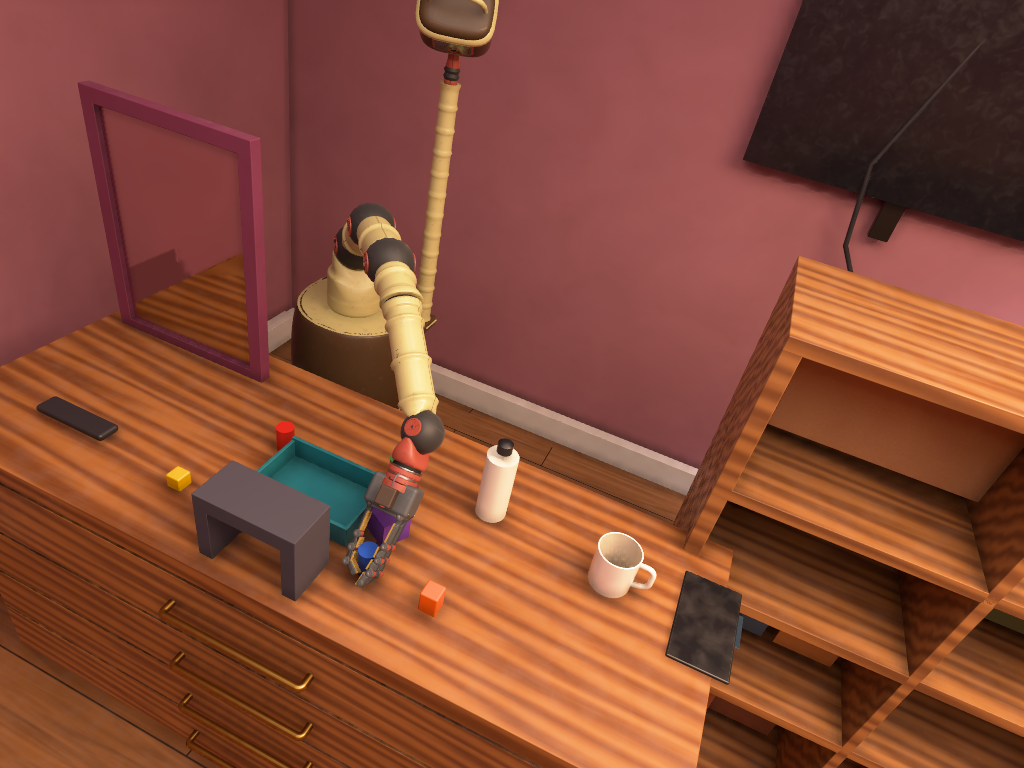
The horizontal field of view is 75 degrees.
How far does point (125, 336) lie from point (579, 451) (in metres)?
1.83

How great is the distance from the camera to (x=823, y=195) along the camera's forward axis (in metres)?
2.14

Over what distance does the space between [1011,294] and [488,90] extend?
1834 mm

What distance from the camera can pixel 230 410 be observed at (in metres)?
1.54

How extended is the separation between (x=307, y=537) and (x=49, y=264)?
149.9cm

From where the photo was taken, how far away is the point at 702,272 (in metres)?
2.41

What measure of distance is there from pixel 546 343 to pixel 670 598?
1.61 m

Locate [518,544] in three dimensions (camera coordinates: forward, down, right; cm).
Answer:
(137.1, 33.0, 1.3)

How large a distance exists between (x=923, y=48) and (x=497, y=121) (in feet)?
4.34

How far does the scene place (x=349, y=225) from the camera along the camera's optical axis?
1598mm

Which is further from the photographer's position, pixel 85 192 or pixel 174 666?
pixel 85 192

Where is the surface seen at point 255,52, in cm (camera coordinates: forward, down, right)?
(245.1, -121.9, -94.3)

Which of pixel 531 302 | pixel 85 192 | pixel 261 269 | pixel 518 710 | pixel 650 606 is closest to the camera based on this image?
pixel 518 710

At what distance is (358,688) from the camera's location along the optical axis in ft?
3.90

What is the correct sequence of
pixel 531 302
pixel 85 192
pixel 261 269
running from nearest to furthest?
pixel 261 269 → pixel 85 192 → pixel 531 302

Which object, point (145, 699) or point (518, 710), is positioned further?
point (145, 699)

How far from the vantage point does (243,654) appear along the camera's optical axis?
1.24 metres

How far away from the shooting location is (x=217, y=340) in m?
1.64

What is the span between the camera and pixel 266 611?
1.17 metres

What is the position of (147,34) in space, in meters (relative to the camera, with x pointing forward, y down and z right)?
(2.024, -1.061, -1.107)

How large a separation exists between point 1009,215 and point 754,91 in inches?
32.01

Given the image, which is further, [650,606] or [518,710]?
[650,606]

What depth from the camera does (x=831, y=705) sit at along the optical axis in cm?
163.6
